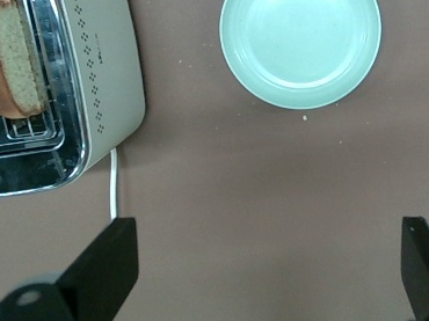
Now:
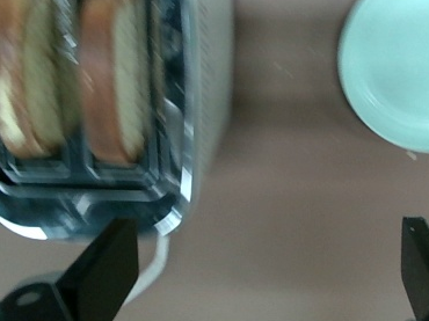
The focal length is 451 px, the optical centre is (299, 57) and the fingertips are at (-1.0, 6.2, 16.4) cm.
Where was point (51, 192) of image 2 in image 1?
out of view
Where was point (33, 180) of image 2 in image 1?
out of view
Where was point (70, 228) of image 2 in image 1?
out of view
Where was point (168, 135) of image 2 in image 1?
[57, 98]
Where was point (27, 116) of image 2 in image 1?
out of view
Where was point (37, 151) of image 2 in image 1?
out of view
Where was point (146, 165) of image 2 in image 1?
[47, 125]
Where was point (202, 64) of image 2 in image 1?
[78, 45]
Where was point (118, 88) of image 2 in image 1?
[6, 63]
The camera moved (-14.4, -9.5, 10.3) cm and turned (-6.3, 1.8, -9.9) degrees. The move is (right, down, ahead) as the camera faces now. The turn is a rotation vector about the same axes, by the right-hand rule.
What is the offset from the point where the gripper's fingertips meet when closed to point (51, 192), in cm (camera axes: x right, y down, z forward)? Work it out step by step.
In image 1: out of view, so can't triangulate
Depth: about 30.1 cm
Right of the camera: about -16.7 cm
Down from the camera: about 9.2 cm
From the fingertips = (right, down, depth) - fingertips = (-16.7, 9.2, 30.1) - (-1.0, 6.2, 16.4) = (-15.7, 3.0, 13.7) cm
Between the fingers? no
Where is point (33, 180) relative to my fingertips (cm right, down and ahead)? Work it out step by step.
In image 1: out of view, so can't triangulate
Depth: about 29.8 cm
Right of the camera: about -17.8 cm
Down from the camera: about 8.2 cm
From the fingertips = (right, down, depth) - fingertips = (-17.8, 8.2, 29.8) - (-1.0, 6.2, 16.4) = (-16.8, 2.0, 13.4) cm
Between the fingers? no
